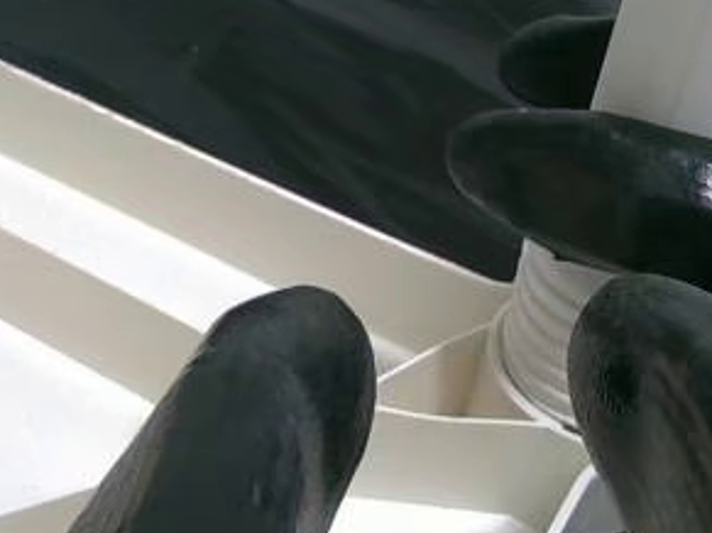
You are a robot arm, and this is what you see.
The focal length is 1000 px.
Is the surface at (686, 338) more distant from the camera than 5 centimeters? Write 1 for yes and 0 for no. 1
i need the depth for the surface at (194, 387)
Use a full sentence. The camera depth at the surface at (194, 387) is 7.6 centimeters.
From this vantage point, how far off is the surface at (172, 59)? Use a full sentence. In camera coordinates, the surface at (172, 59) has a depth of 33.2 centimeters.
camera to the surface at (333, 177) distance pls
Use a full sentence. The surface at (333, 177) appears at a camera distance of 29.5 centimeters.
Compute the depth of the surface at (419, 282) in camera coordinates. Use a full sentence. The surface at (419, 282) sits 24.6 centimeters from the camera.
